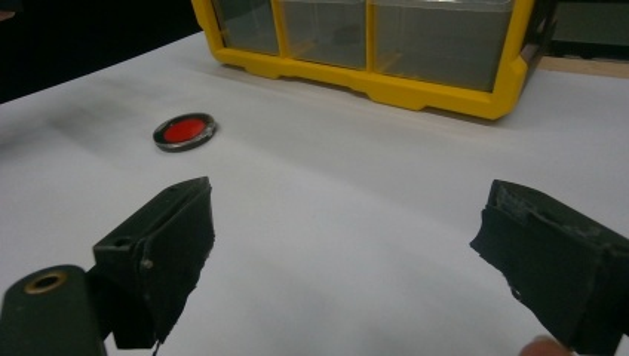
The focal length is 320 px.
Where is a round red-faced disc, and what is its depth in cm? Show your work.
Position in the image: (186, 131)
Edges: (157, 143), (212, 121)
Size in pixels = sqrt((212 - 157)^2 + (143 - 121)^2) = 59 px
Actual size: about 5.6 cm
Depth = focal length * actual size / size in pixels = 320 * 5.6 / 59 = 30.4 cm
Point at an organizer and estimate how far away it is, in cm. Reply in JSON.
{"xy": [435, 54], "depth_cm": 28.1}
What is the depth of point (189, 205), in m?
0.079
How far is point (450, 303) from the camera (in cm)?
16.2
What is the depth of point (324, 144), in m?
0.285
